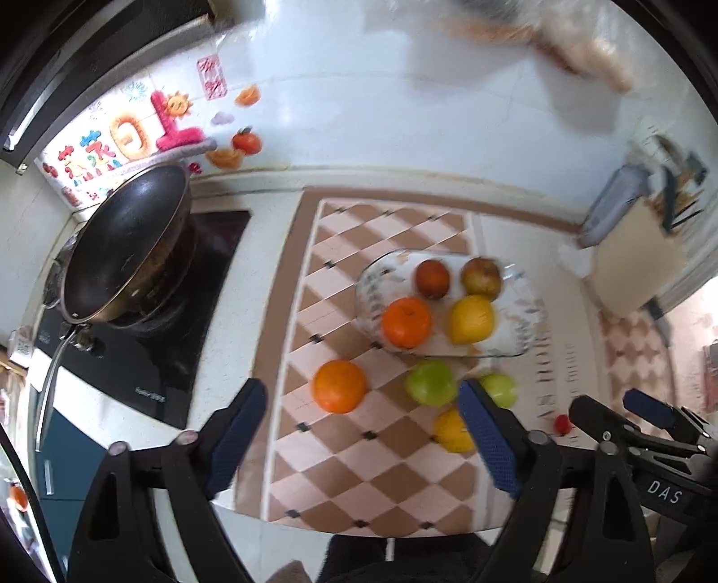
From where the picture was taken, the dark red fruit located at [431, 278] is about 0.34 metres away.
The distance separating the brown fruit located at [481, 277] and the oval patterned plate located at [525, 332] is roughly 0.11 metres.
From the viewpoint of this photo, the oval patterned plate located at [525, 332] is 0.35 metres away.
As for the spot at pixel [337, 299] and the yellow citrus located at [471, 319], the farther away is the spot at pixel [337, 299].
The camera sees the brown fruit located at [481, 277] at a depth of 0.34 metres.
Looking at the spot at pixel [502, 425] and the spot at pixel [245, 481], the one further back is the spot at pixel [245, 481].
